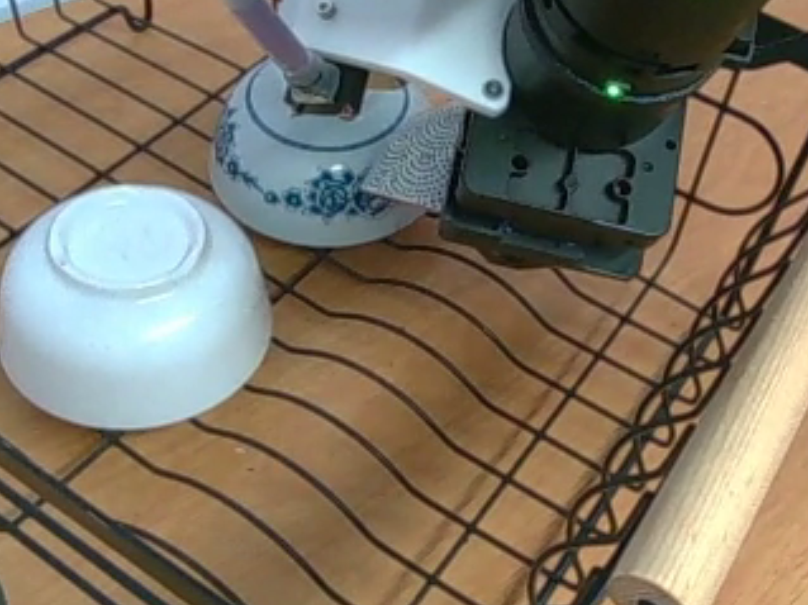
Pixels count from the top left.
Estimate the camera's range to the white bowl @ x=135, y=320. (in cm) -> Looks like 37.1 cm.
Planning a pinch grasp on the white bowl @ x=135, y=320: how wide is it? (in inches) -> Around 4.0 in across.
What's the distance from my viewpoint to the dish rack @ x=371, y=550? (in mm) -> Roughly 387 mm.
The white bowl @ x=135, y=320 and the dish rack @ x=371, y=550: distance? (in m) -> That's roughly 0.126 m.
